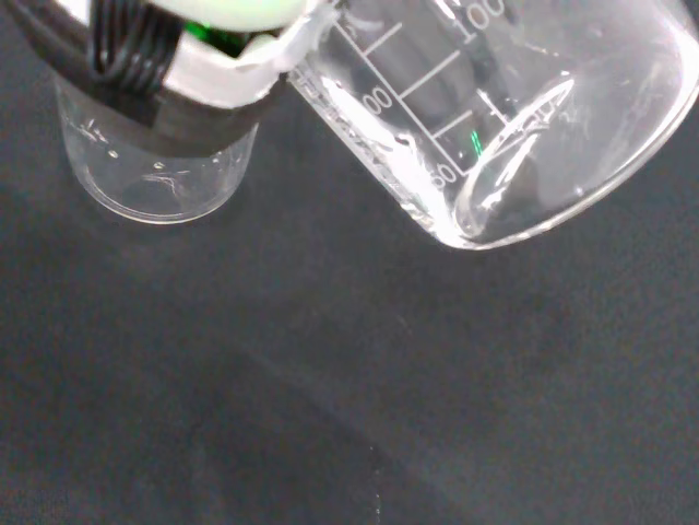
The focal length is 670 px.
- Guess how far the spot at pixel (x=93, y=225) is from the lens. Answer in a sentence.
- It's about 237 millimeters away.
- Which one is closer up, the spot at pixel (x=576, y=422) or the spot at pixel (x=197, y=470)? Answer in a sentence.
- That's the spot at pixel (x=197, y=470).
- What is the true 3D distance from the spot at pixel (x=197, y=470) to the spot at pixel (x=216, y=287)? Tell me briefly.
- approx 64 millimeters
